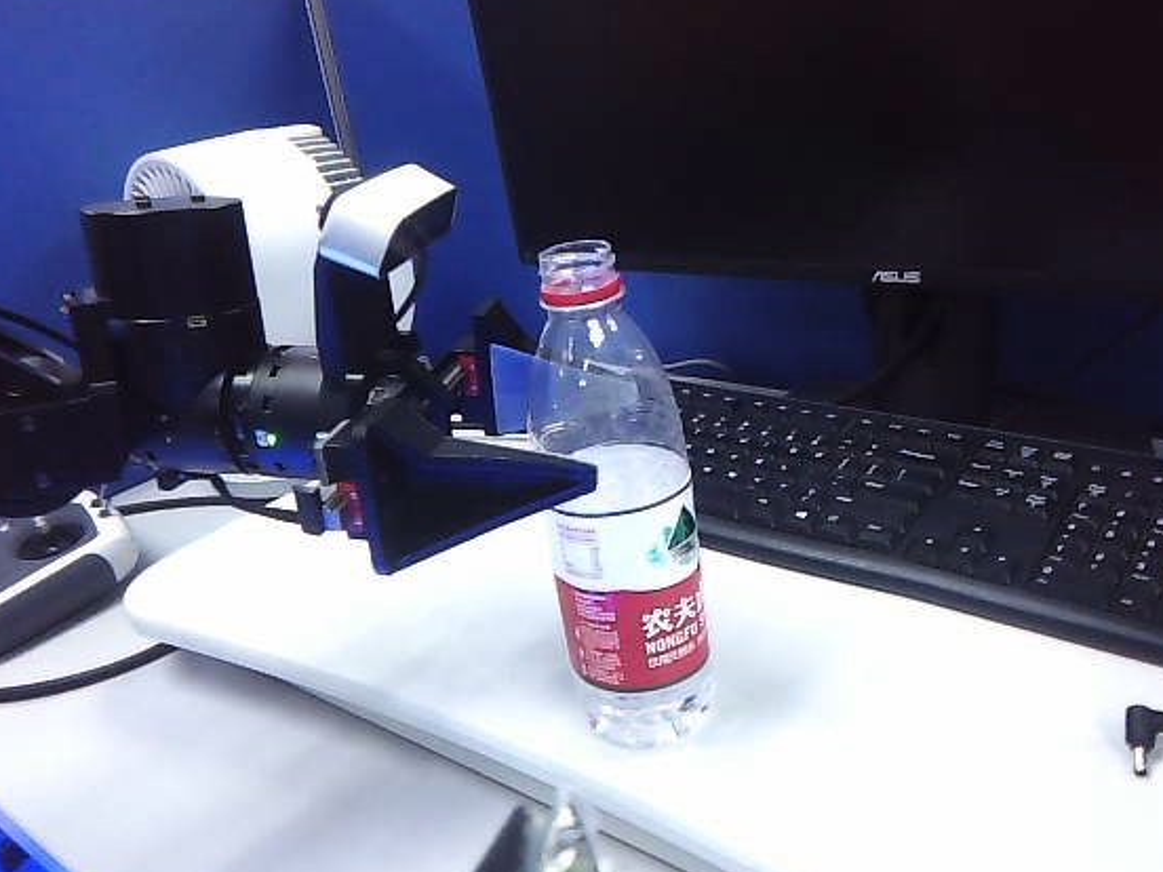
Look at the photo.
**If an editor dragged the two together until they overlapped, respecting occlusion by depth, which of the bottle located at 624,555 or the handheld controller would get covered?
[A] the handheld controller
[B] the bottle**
A

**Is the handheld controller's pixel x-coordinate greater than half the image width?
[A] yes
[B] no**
B

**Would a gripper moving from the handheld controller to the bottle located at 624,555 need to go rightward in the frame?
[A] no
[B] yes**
B

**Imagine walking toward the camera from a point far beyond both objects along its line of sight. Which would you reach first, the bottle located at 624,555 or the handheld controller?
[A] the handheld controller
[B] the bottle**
A

